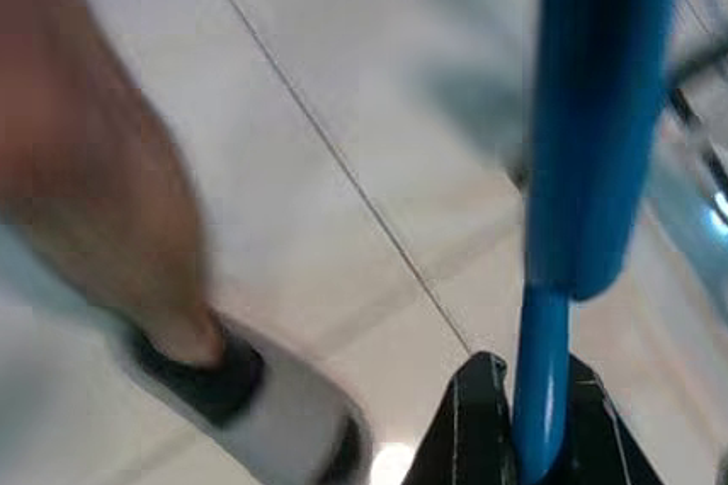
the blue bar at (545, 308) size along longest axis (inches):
0.9
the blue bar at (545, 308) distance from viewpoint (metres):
0.088
